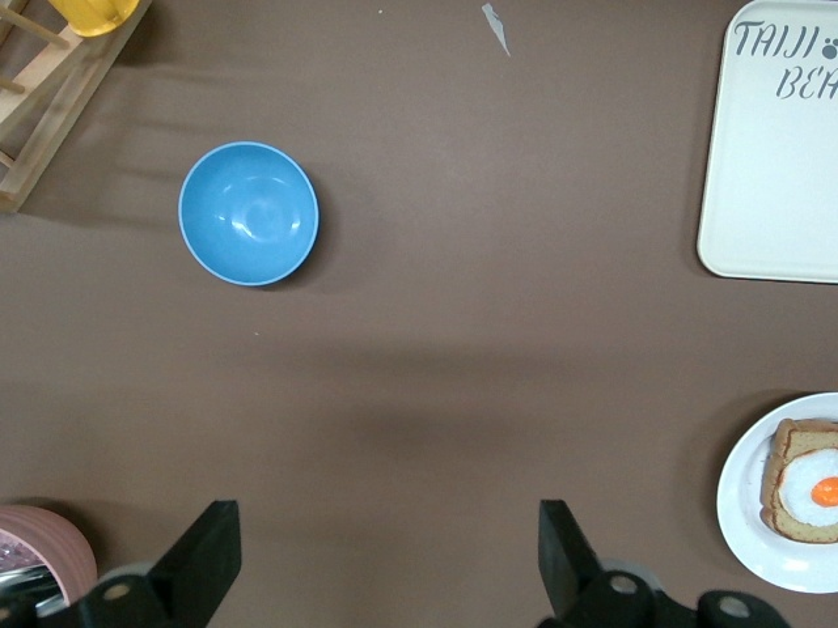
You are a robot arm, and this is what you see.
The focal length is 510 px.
Prompt: Distance from the jaw tips to the blue bowl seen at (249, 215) along the approach axis?
Response: ~0.366 m.

Prompt: Measure the sideways offset of the blue bowl from the jaws.
Response: Left: 0.168 m.

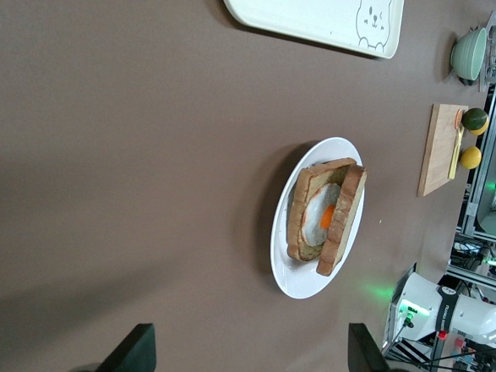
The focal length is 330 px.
Prompt: Distance from the jaw tips to the plate seen at (297, 278) along the approach axis?
Response: ~0.276 m.

Prompt: Measure the sideways offset of the plate seen at (297, 278) from the jaws.
Response: Right: 0.043 m.

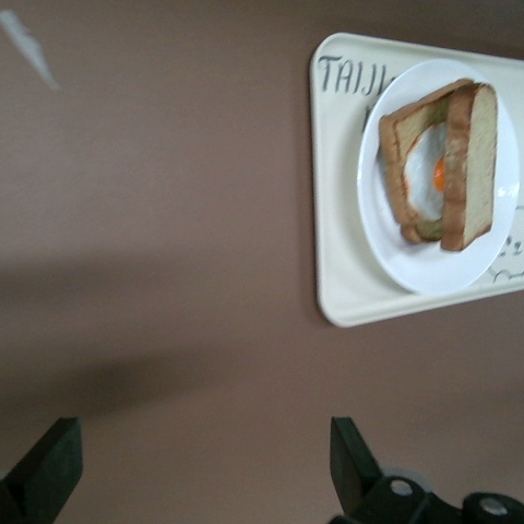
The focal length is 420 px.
Prompt: Distance from the jaw tips to the egg slice along the approach axis?
Response: ~0.241 m.

Prompt: Measure the sideways offset of the egg slice from the jaws.
Response: Right: 0.189 m.

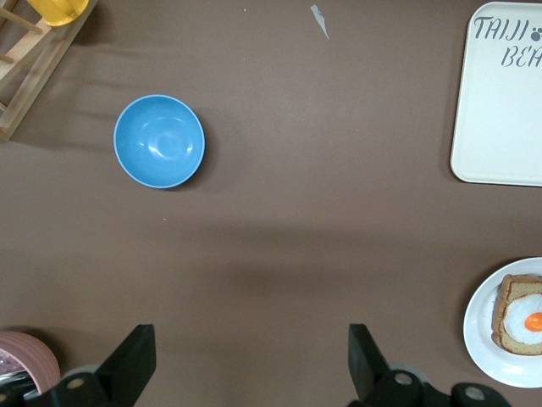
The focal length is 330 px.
Prompt: Distance from the jaw tips to the blue bowl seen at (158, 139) along the approach axis?
Response: ~0.362 m.

Prompt: Measure the sideways offset of the blue bowl from the jaws.
Response: Left: 0.171 m.

